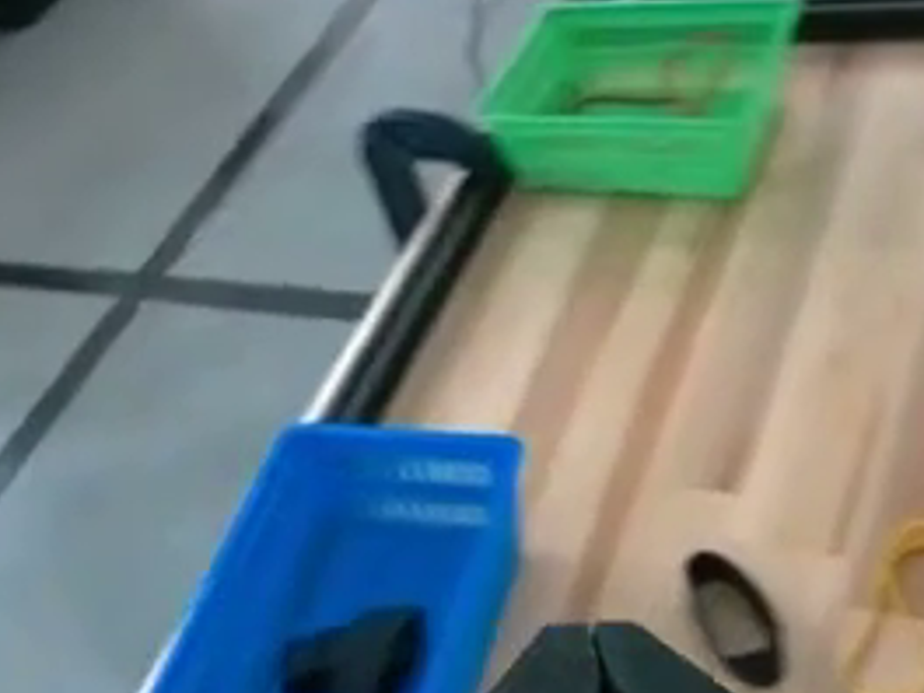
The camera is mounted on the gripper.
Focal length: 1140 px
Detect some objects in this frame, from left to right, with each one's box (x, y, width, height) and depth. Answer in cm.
1. black object: [360, 108, 144, 137]; 65.9 cm
2. black object: [682, 553, 102, 133]; 41.0 cm

